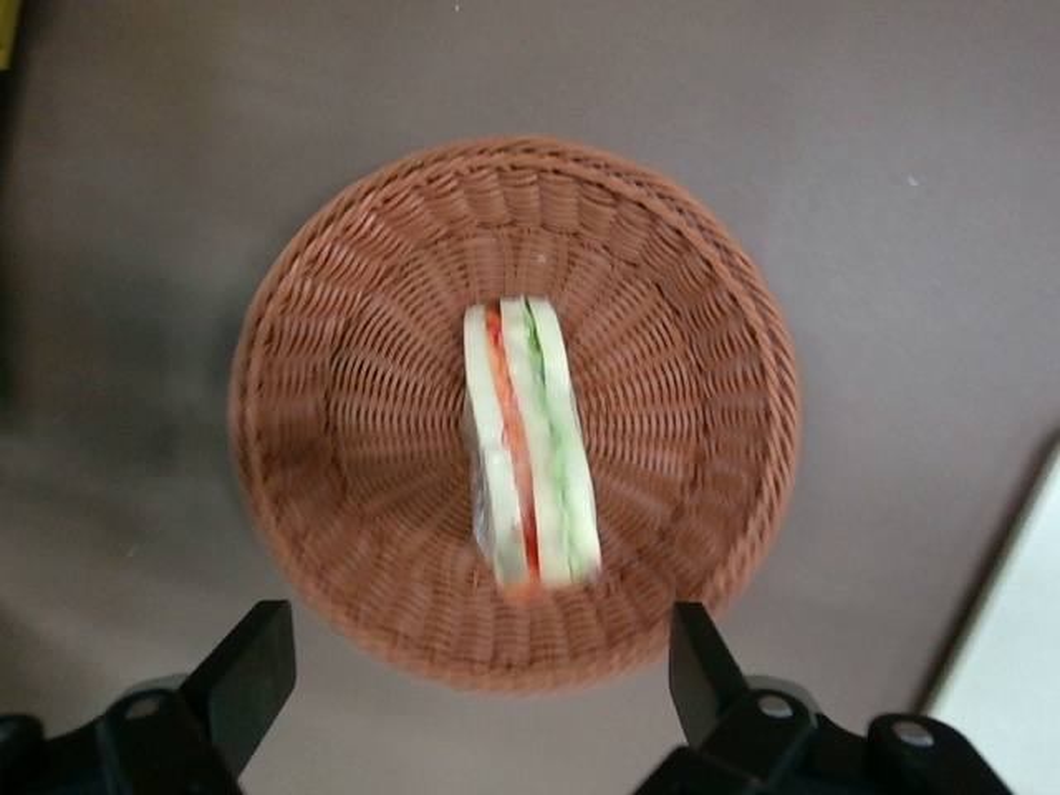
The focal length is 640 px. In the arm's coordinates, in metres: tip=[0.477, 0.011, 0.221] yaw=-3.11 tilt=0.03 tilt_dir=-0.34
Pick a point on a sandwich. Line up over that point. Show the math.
Sandwich: at (525, 444)
Spot straight below the gripper: (513, 483)
Offset right in the picture ≈ 0.005 m
Offset up in the picture ≈ 0.014 m
Picture right, in the arm's axes = (cos(yaw), sin(yaw)) = (cos(-3.11), sin(-3.11)) = (-1.000, -0.032)
Picture up, in the arm's axes = (-sin(yaw), cos(yaw)) = (0.032, -1.000)
Move = offset right * picture right + offset up * picture up = 0.005 * (-1.000, -0.032) + 0.014 * (0.032, -1.000) = (-0.005, -0.014) m
New position = tip + move = (0.477, 0.011) + (-0.005, -0.014) = (0.472, -0.003) m
Length of the move = sqrt((-0.005)^2 + (-0.014)^2) = 0.015 m
Lined up already (within 0.02 m)? 0.015 < 0.02, so yes
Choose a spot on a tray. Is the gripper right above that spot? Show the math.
Tray: at (1014, 663)
Spot straight below the gripper: (513, 483)
Offset right in the picture ≈ 0.304 m
Offset up in the picture ≈ -0.149 m
Picture right, in the arm's axes = (cos(yaw), sin(yaw)) = (cos(-3.11), sin(-3.11)) = (-1.000, -0.032)
Picture up, in the arm's axes = (-sin(yaw), cos(yaw)) = (0.032, -1.000)
Move = offset right * picture right + offset up * picture up = 0.304 * (-1.000, -0.032) + (-0.149) * (0.032, -1.000) = (-0.309, 0.139) m
New position = tip + move = (0.477, 0.011) + (-0.309, 0.139) = (0.168, 0.150) m
Length of the move = sqrt((-0.309)^2 + 0.139^2) = 0.339 m
Lined up (within 0.02 m)? 0.339 >= 0.02, so no
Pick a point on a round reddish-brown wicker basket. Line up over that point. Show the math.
Round reddish-brown wicker basket: at (346, 431)
Spot straight below the gripper: (513, 483)
Offset right in the picture ≈ -0.102 m
Offset up in the picture ≈ 0.006 m
Picture right, in the arm's axes = (cos(yaw), sin(yaw)) = (cos(-3.11), sin(-3.11)) = (-1.000, -0.032)
Picture up, in the arm's axes = (-sin(yaw), cos(yaw)) = (0.032, -1.000)
Move = offset right * picture right + offset up * picture up = -0.102 * (-1.000, -0.032) + 0.006 * (0.032, -1.000) = (0.102, -0.003) m
New position = tip + move = (0.477, 0.011) + (0.102, -0.003) = (0.579, 0.008) m
Length of the move = sqrt(0.102^2 + (-0.003)^2) = 0.102 m
Lined up already (within 0.02 m)? 0.102 >= 0.02, so no
